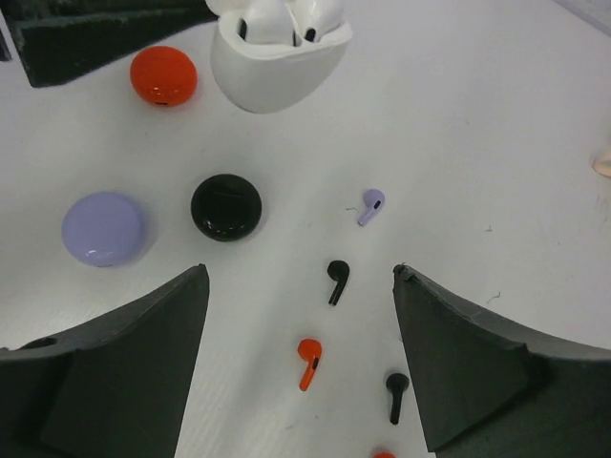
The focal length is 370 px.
required jaw opening for the black disc @ (226,207)	4.7 cm
camera proximity the red earbud @ (312,362) vs the white charging case	The white charging case
the lavender disc @ (103,229)-the black earbud @ (337,280) closer to camera	The lavender disc
